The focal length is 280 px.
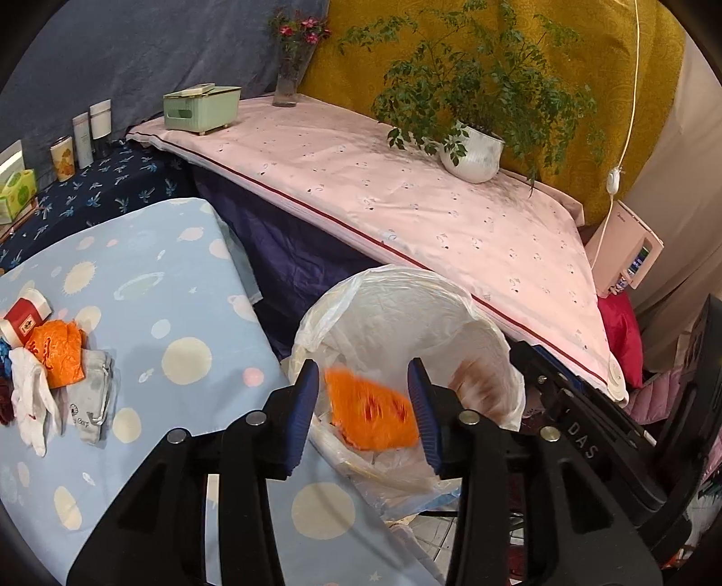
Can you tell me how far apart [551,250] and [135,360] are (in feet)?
2.354

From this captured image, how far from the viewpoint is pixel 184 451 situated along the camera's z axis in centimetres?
5.8

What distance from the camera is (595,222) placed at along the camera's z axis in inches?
24.40

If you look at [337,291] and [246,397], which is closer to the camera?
[246,397]

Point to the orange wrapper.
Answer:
(370, 413)

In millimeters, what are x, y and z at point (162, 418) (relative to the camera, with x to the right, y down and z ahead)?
(-173, 110, 176)

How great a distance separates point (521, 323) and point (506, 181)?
62.5 cm

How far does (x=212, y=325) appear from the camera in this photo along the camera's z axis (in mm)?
254

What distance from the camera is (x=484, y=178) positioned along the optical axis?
1.995 feet

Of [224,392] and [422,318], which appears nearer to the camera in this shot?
[224,392]

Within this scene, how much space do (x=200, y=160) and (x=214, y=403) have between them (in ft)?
1.626

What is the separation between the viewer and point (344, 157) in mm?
540

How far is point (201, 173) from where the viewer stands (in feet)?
2.162

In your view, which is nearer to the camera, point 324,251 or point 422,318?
point 422,318

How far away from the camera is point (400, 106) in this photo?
0.476m

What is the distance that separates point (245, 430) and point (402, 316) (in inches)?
12.77

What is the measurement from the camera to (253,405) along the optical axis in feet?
0.692

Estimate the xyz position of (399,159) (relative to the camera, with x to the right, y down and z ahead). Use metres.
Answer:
(0.089, -0.321, 0.608)
